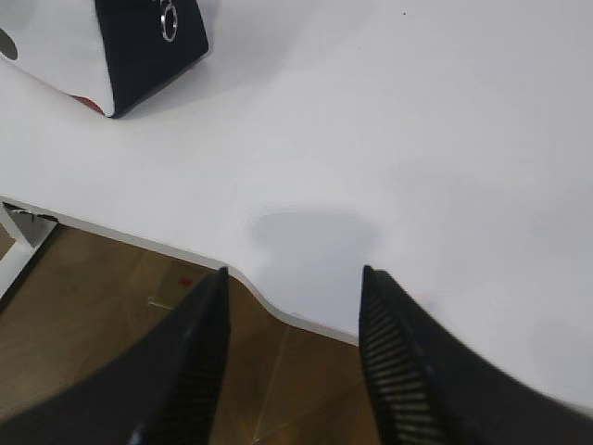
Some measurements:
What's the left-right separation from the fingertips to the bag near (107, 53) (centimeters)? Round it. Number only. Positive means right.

-14

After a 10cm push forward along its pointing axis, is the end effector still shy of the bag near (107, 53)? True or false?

true

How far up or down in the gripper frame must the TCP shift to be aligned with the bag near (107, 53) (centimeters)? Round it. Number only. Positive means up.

3

